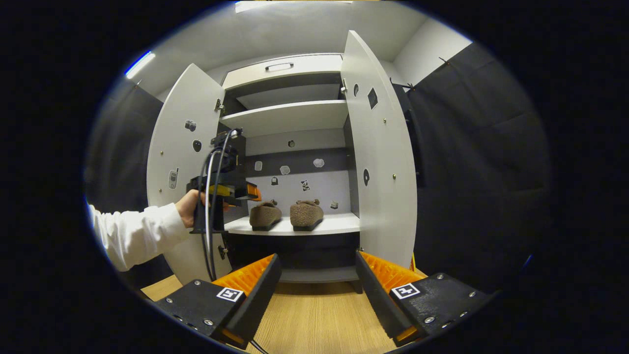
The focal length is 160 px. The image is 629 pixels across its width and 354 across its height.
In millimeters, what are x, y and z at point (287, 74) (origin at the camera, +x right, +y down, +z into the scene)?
(-104, -446, 448)

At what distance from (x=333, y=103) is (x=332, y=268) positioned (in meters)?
0.669

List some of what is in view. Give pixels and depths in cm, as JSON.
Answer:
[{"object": "shoe cabinet", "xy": [290, 117], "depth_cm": 55.7}]

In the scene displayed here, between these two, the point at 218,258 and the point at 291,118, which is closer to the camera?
the point at 218,258

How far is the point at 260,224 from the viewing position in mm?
436

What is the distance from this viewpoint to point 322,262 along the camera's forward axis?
555mm

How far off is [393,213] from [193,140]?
52.7 cm

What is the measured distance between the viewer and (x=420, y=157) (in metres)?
0.823

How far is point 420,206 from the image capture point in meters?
0.838

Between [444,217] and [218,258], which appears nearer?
[218,258]

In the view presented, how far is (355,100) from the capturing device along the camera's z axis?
354 mm

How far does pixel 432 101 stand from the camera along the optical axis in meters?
0.711

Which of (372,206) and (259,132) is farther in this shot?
(259,132)

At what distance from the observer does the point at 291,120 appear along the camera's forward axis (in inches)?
23.04

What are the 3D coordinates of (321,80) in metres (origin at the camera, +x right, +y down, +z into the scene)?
(0.025, -0.454, 0.507)

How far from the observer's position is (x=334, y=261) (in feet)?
1.813

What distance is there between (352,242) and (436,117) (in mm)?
1007

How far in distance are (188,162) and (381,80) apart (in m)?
0.496
